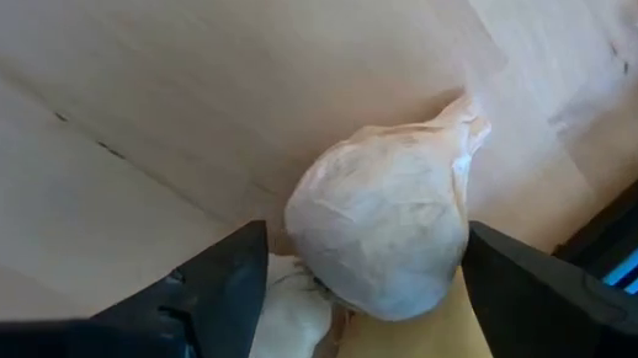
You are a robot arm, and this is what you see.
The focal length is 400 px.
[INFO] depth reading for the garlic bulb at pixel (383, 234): 0.09 m
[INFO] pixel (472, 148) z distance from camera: 0.12 m
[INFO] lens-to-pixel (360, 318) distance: 0.13 m
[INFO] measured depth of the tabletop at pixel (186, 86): 0.10 m
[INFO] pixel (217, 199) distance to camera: 0.12 m
